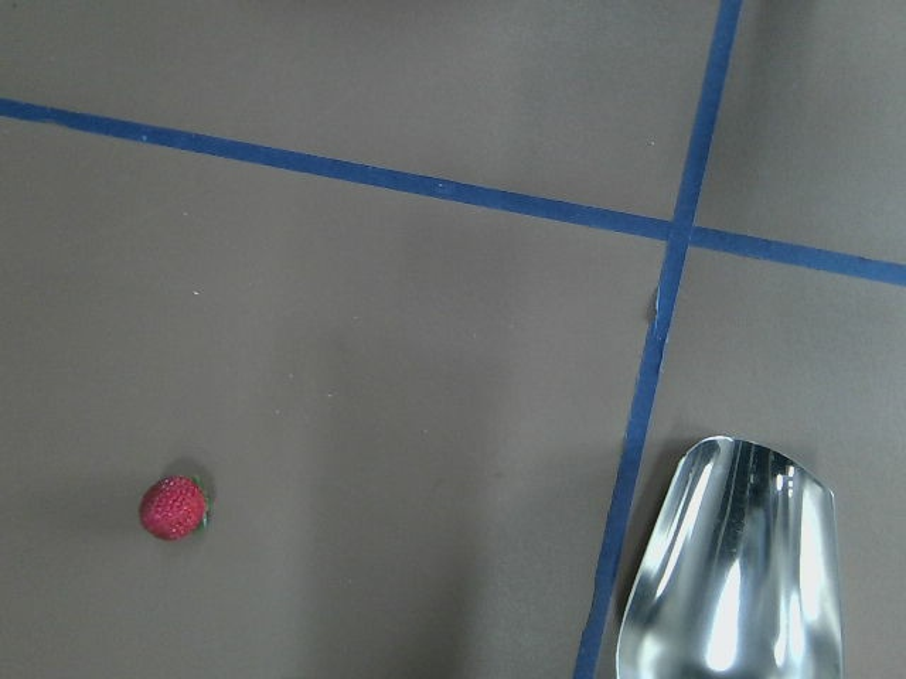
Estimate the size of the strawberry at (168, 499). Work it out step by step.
Real span ~ 3.1 cm
Opposite edges: (159, 480), (186, 535)
Span in the image = sqrt((186 - 159)**2 + (535 - 480)**2) = 61 px
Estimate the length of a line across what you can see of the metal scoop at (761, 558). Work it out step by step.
Real span ~ 8.9 cm
Opposite edges: (643, 558), (837, 558)
Span in the image = 837 - 643 = 194 px
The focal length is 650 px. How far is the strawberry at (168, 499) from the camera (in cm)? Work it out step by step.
Depth = focal length * real span / span in the image = 650 * 3.1 / 61 = 33.0 cm
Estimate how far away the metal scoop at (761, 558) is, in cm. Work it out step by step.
Depth = focal length * real span / span in the image = 650 * 8.9 / 194 = 29.8 cm
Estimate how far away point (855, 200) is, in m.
0.32
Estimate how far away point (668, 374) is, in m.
0.33
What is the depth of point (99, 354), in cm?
35.8
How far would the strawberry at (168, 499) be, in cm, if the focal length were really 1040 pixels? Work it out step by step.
Depth = focal length * real span / span in the image = 1040 * 3.1 / 61 = 52.9 cm
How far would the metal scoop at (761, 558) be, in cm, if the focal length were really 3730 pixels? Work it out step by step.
Depth = focal length * real span / span in the image = 3730 * 8.9 / 194 = 171.1 cm
